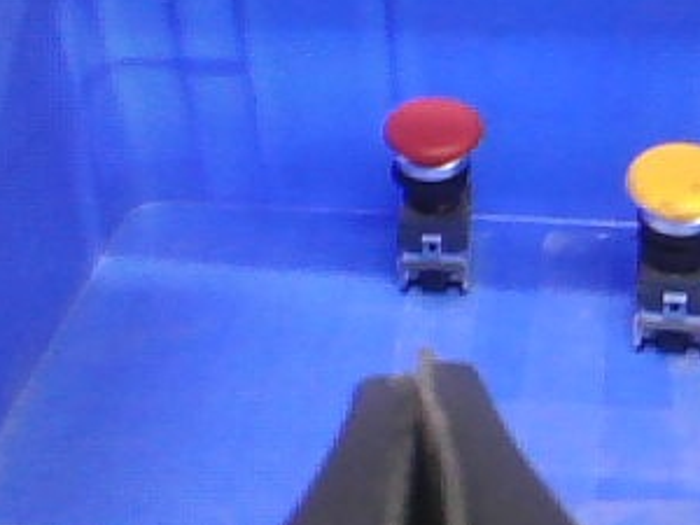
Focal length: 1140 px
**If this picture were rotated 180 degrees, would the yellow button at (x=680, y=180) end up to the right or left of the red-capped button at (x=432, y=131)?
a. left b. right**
a.

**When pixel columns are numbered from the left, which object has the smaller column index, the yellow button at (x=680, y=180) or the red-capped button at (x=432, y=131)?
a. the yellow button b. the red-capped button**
b.

